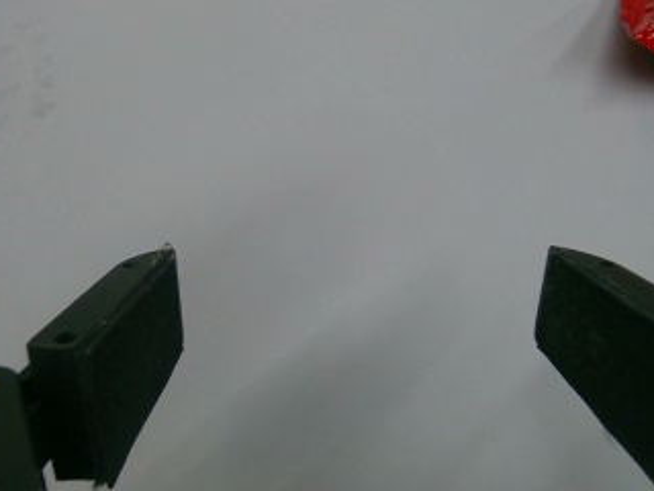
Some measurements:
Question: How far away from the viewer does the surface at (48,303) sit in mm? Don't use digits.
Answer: one hundred fifty-eight millimetres

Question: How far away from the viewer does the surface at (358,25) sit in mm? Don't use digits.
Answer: two hundred forty-two millimetres

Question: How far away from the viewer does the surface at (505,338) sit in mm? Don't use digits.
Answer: one hundred forty-two millimetres

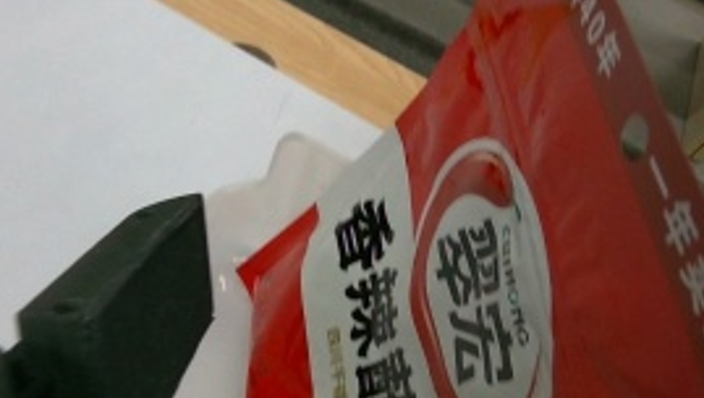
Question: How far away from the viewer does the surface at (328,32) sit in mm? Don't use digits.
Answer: four hundred forty-seven millimetres

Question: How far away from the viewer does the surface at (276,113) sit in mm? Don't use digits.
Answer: three hundred sixty-two millimetres

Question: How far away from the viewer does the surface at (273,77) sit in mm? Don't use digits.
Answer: three hundred seventy-nine millimetres

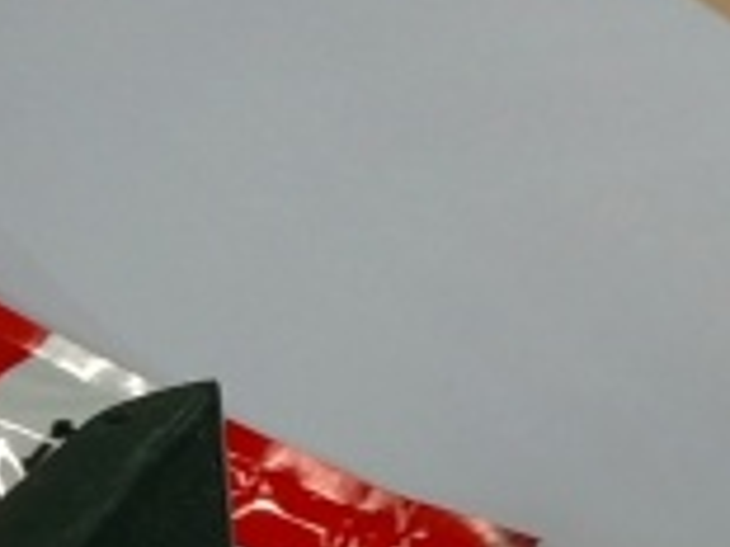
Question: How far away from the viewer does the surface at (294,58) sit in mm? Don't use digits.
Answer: four hundred twenty-eight millimetres

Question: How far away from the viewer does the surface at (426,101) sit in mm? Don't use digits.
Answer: four hundred fifteen millimetres

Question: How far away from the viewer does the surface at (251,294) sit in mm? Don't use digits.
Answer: three hundred forty-six millimetres

